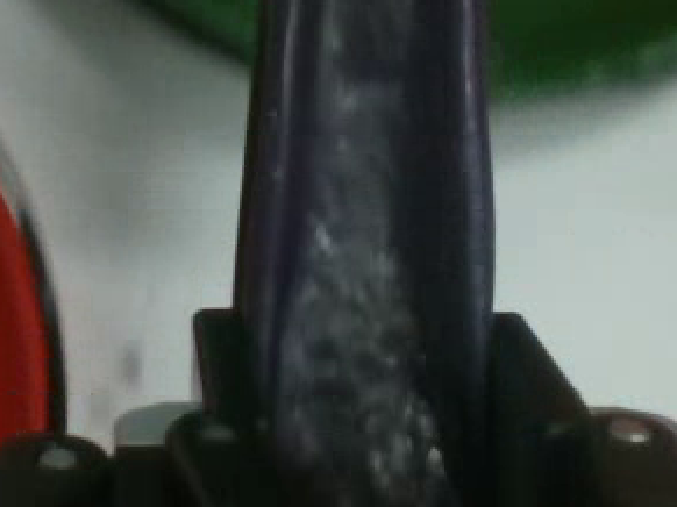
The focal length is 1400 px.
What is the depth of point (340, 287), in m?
0.17
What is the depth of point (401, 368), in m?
0.17
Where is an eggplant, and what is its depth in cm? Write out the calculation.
Position in the image: (368, 203)
Endpoints: (255, 84), (485, 90)
Span in pixels = sqrt((485 - 255)^2 + (90 - 84)^2) = 230 px
Physical span: about 2.9 cm
Depth = focal length * physical span / span in pixels = 1400 * 2.9 / 230 = 17.7 cm
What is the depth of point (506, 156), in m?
0.33
